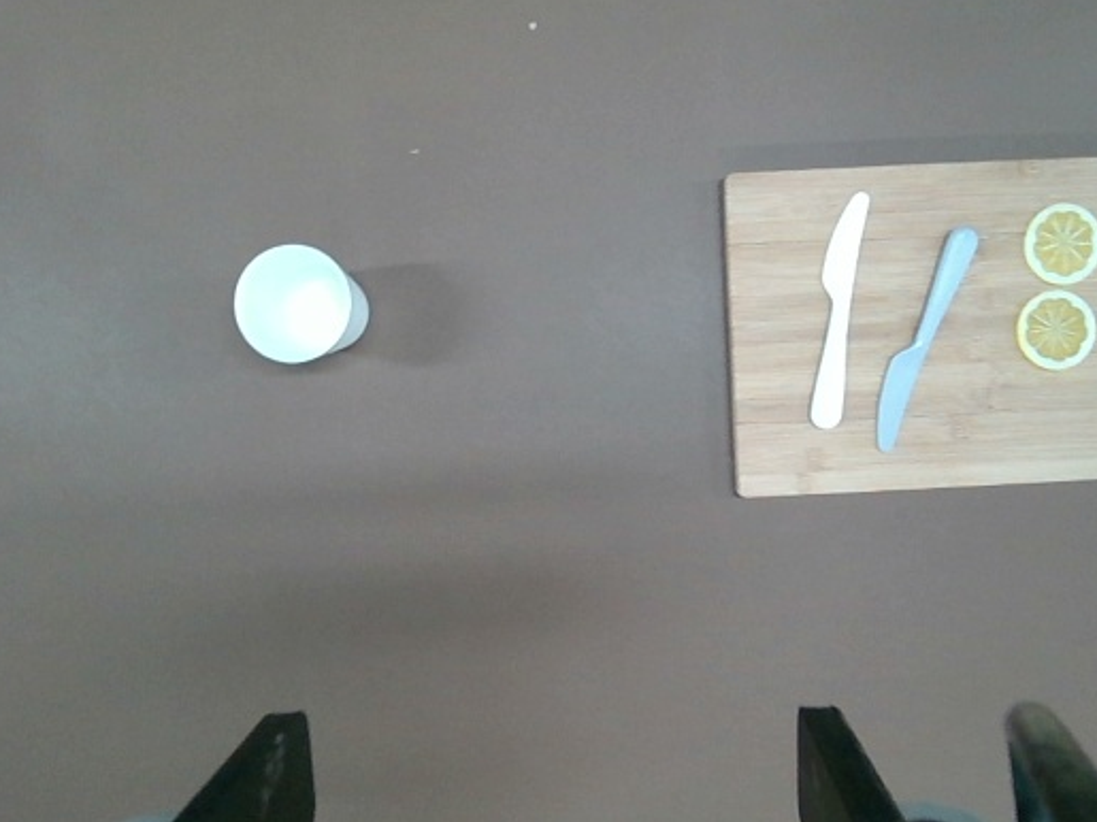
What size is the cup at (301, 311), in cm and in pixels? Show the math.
True span ≈ 7.9 cm
Edges: (251, 261), (340, 350)
Apparent span = √((340 - 251)² + (350 - 261)²) = 126 px
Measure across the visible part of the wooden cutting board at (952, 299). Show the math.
True span ≈ 23.6 cm
Edges: (946, 165), (961, 484)
Apparent span = √((961 - 946)² + (484 - 165)²) = 319 px
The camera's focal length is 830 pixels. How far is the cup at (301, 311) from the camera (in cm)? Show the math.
Depth = focal length · true span / apparent span = 830 · 7.9 / 126 = 52.0 cm
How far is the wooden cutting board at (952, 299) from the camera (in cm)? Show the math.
Depth = focal length · true span / apparent span = 830 · 23.6 / 319 = 61.4 cm
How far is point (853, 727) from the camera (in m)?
0.637
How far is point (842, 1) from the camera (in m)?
0.603
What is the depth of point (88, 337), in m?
0.619
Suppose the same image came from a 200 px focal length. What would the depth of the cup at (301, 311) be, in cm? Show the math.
Depth = focal length · true span / apparent span = 200 · 7.9 / 126 = 12.5 cm
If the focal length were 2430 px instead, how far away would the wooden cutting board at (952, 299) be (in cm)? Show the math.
Depth = focal length · true span / apparent span = 2430 · 23.6 / 319 = 179.8 cm
